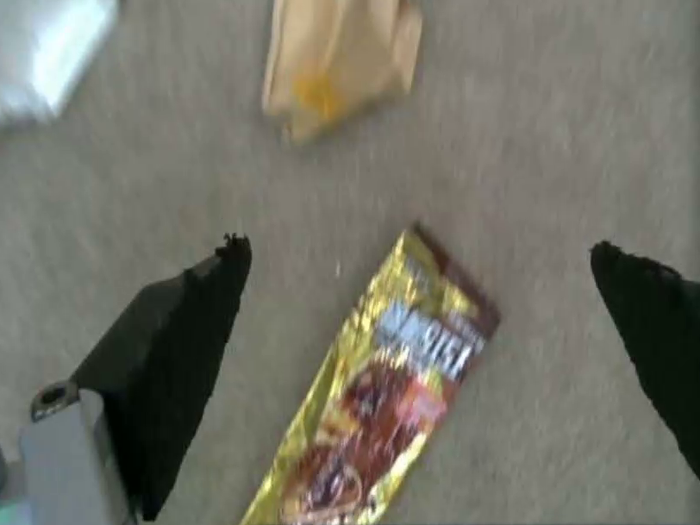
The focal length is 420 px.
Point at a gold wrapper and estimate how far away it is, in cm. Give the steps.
Position in the image: (380, 392)
Opposite edges: (318, 370), (428, 437)
Size in the image = sqrt((428 - 318)^2 + (437 - 370)^2) = 129 px
Real size: about 7.0 cm
Depth = focal length * real size / size in the image = 420 * 7.0 / 129 = 22.8 cm
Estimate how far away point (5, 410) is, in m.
0.219
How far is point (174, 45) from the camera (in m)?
0.244
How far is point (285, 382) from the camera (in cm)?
23.9
